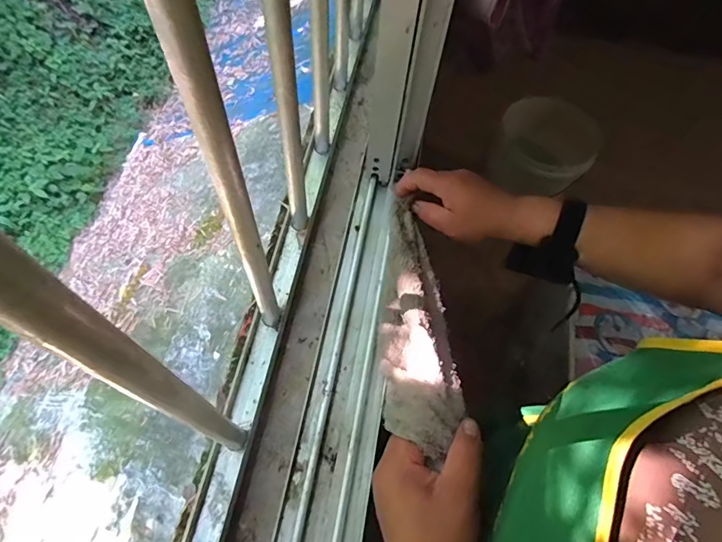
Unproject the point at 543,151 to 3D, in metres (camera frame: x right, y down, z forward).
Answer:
(0.753, -0.495, 1.786)

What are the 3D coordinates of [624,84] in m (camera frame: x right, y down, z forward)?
(1.126, -0.797, 1.851)

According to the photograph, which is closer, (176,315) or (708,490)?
(708,490)

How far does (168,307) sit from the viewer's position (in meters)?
2.54

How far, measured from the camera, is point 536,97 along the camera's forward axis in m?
1.62

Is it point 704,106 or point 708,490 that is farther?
point 704,106

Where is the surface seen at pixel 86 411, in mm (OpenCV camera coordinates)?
(-1478, 753, 2326)

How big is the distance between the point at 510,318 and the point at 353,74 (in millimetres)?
1119

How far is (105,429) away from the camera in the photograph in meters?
2.20

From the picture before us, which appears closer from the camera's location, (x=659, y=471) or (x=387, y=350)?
(x=659, y=471)

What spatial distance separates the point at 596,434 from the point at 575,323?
32.40 inches

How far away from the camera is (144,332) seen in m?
2.48

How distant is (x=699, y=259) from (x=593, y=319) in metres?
0.64

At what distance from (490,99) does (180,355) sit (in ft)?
6.49

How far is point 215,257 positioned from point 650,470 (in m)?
2.62

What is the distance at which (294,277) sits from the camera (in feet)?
1.59

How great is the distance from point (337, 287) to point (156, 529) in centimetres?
182.2

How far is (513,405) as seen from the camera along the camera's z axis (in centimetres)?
145.2

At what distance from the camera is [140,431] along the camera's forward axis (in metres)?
2.08

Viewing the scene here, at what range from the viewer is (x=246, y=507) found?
1.286 feet

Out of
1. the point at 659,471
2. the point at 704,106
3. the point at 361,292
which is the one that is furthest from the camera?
the point at 704,106

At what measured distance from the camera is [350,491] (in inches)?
15.22

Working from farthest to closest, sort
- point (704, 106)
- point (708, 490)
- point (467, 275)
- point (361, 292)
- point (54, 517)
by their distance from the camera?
point (54, 517) → point (704, 106) → point (467, 275) → point (361, 292) → point (708, 490)
